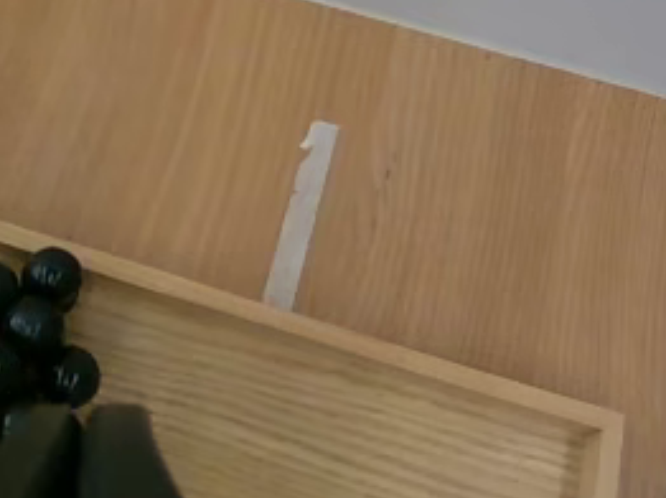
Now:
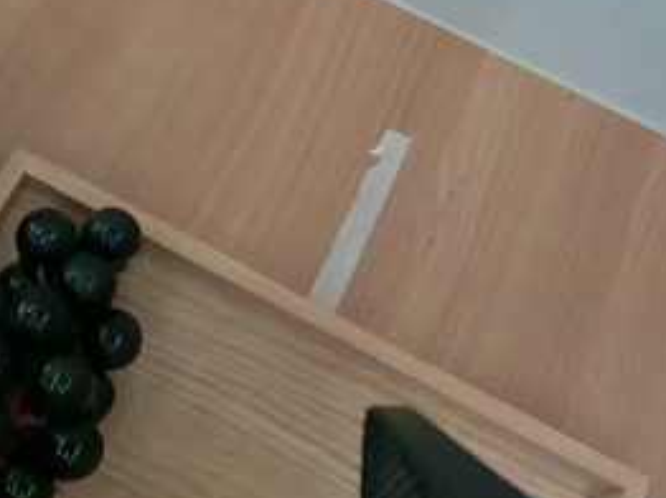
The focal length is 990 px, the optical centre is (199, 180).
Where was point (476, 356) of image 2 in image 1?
[437, 327]
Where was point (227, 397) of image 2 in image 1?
[198, 413]
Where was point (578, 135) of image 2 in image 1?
[500, 92]
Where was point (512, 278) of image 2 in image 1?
[459, 243]
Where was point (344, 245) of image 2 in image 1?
[289, 241]
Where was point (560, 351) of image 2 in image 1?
[519, 306]
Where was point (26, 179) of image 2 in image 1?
out of view
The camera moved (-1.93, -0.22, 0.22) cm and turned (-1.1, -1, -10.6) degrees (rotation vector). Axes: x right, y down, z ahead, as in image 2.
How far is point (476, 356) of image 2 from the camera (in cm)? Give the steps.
Same point in image 1: (437, 327)
Lens distortion: small
Without the rotation = (437, 327) rotated by (1.1, 1, 10.6) degrees = (425, 351)
Shift in x = 425 - 476 = -51 px
Pixels from centre = 425 - 199 = 226 px
Depth = (focal length × move right - pixels from centre × move ahead) / shift = (990 × (-1.93) - 226 × 0.22) / (-51) = (-1910.7 - 49.72) / (-51) = -1960.42 / (-51) = 38.4 cm
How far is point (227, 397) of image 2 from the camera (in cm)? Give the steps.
Same point in image 1: (198, 413)
Lens distortion: small
Without the rotation = (198, 413) rotated by (1.1, 1, 10.6) degrees = (174, 391)
Shift in x = 174 - 227 = -53 px
Pixels from centre = 174 - 199 = -25 px
Depth = (focal length × move right - pixels from centre × move ahead) / shift = (990 × (-1.93) - (-25) × 0.22) / (-53) = (-1910.7 - (-5.5)) / (-53) = -1905.2 / (-53) = 35.9 cm
